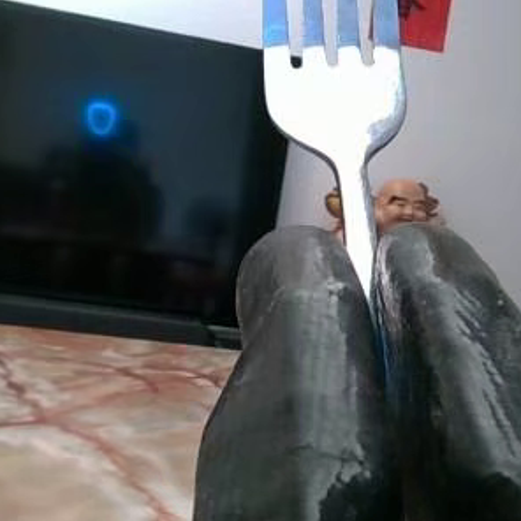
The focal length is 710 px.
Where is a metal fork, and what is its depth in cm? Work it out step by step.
Location: (344, 108)
Edge pixels: (266, 86), (404, 82)
Span in the image = √((404 − 266)² + (86 − 82)²) = 138 px
Real span ≈ 2.2 cm
Depth = focal length × real span ÷ span in the image = 710 × 2.2 ÷ 138 = 11.3 cm
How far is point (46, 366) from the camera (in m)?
0.80
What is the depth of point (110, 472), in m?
0.56
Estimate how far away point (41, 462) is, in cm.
55.6
